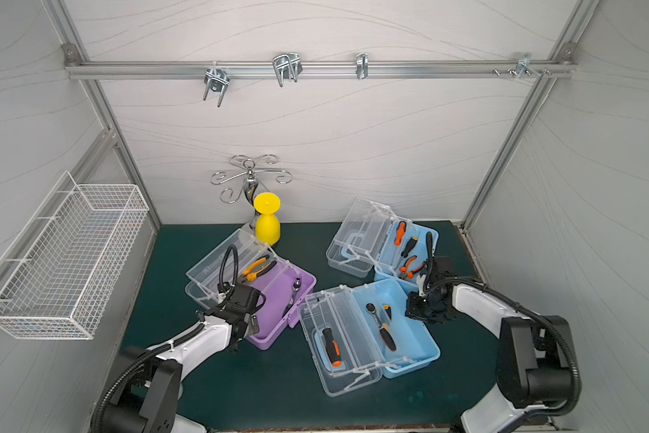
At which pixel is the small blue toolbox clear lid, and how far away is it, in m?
(359, 246), 1.038 m
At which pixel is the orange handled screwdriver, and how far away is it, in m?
(402, 228), 1.106 m
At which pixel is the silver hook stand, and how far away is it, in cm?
(246, 182), 96.5 cm
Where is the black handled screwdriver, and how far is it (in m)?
(411, 244), 1.160 m
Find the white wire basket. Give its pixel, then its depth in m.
(71, 254), 0.732 m
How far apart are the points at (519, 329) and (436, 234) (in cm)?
67.0
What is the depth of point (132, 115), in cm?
92.8
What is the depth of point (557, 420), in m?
0.855
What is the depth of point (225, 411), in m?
0.813
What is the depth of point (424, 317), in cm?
86.0
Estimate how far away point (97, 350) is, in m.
0.883
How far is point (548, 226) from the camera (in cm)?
87.8
